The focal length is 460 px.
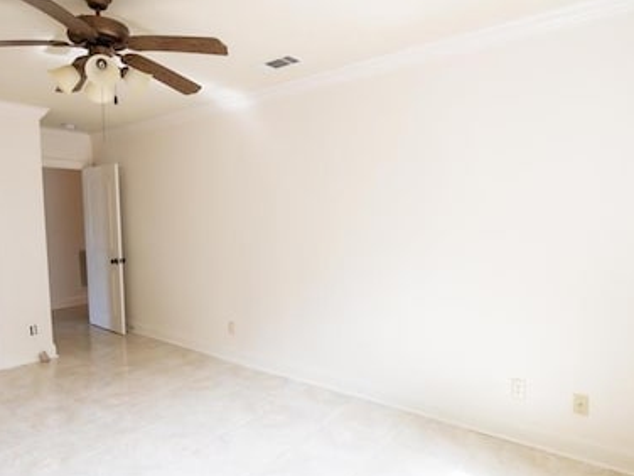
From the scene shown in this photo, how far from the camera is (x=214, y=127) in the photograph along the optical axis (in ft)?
14.3

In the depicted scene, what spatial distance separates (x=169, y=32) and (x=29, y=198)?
2.64 metres

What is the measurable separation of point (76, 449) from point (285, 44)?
110 inches

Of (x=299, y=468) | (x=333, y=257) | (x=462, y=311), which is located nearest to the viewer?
(x=299, y=468)

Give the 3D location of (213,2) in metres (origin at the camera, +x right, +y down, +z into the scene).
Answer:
(-0.53, -1.17, 2.39)

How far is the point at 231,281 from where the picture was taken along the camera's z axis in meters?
4.30

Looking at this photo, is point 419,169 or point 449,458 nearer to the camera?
point 449,458

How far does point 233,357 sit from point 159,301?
1.30 metres

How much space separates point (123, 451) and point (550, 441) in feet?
8.26

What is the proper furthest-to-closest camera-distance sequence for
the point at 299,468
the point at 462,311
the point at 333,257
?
the point at 333,257
the point at 462,311
the point at 299,468

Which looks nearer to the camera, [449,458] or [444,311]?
[449,458]

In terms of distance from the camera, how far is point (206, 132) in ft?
14.5

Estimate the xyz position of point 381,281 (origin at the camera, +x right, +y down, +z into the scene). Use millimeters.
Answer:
(459, 322, 3323)

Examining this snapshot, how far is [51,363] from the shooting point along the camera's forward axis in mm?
4210

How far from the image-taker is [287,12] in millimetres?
2542

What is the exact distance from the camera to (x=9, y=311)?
13.6 feet

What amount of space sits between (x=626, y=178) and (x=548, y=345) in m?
0.96

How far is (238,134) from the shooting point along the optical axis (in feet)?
13.6

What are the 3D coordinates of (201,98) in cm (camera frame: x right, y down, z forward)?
(-106, -124, 422)

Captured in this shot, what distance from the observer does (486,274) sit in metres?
2.87

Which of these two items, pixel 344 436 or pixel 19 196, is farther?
pixel 19 196

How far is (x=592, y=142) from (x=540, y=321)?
100 cm

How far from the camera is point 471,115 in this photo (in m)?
2.92
